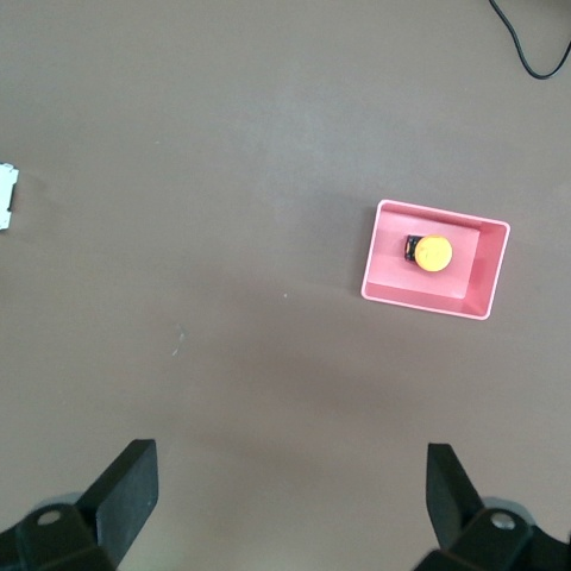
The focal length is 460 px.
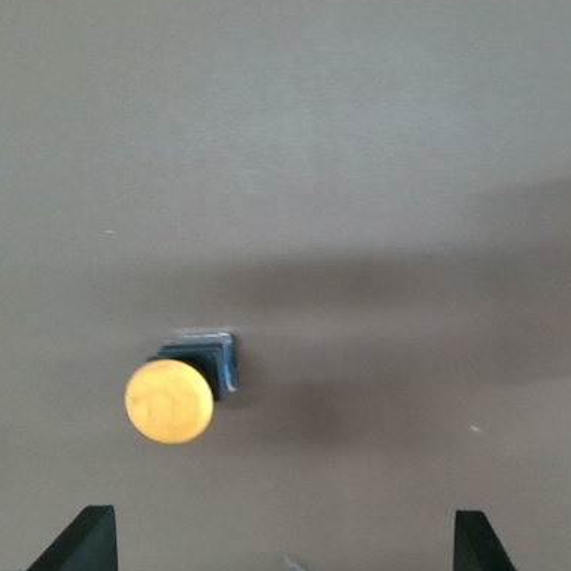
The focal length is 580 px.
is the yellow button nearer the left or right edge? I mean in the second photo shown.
Left

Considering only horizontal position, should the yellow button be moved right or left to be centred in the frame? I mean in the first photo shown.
Left

